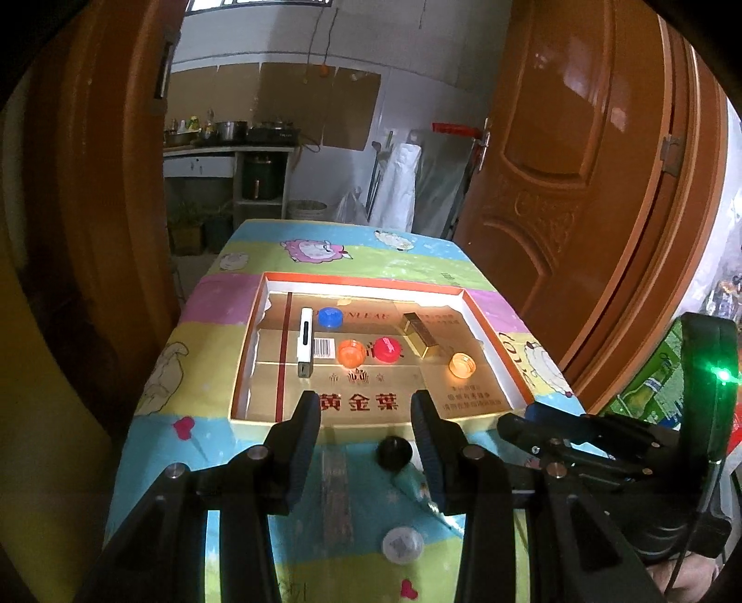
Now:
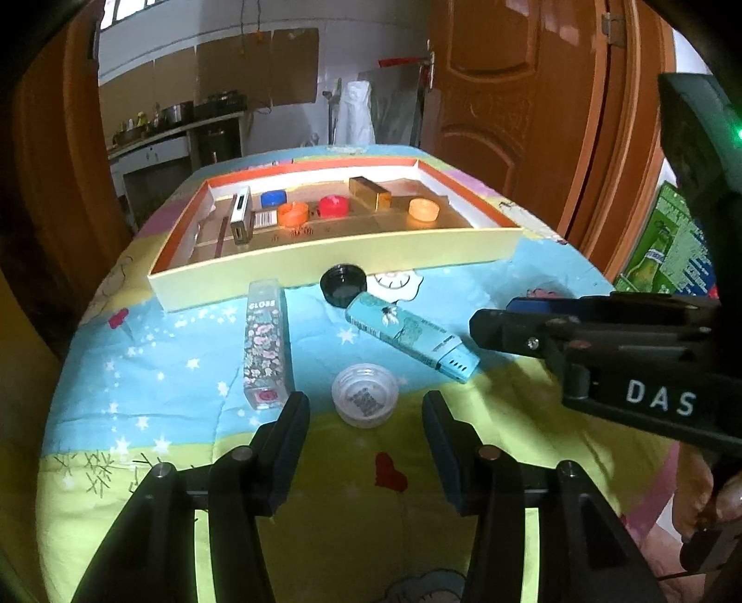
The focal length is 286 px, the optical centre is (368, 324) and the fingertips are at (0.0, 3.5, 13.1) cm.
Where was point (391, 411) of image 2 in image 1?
[417, 556]
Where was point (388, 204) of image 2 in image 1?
[433, 354]
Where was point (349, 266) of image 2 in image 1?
[400, 441]
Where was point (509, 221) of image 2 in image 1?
[530, 390]
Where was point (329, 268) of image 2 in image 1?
[384, 439]
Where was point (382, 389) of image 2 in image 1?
[414, 543]
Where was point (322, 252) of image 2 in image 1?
[381, 431]
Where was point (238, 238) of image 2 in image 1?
[302, 373]
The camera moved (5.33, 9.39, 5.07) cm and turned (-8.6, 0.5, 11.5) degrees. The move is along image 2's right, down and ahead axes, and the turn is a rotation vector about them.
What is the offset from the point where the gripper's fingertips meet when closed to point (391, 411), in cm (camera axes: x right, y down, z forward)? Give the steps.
In image 1: (417, 556)
Lens distortion: too large to triangulate
Depth ≈ 12.6 cm
Right of the camera ≈ 1.1 cm
Down from the camera ≈ 4.0 cm
From the fingertips = (right, down, depth) − fingertips = (1.1, 4.0, 12.6) − (0.0, 3.5, 13.1) = (1.1, 0.5, -0.5) cm
Between the fingers? yes
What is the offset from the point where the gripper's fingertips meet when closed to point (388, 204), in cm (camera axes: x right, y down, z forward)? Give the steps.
In image 1: (433, 354)
Lens distortion: too large to triangulate
Depth ≈ 27.7 cm
Right of the camera ≈ 2.1 cm
Down from the camera ≈ -12.4 cm
From the fingertips = (right, down, depth) − fingertips = (2.1, -12.4, 27.7) − (0.0, 3.5, 13.1) = (2.1, -15.9, 14.6) cm
Between the fingers? no
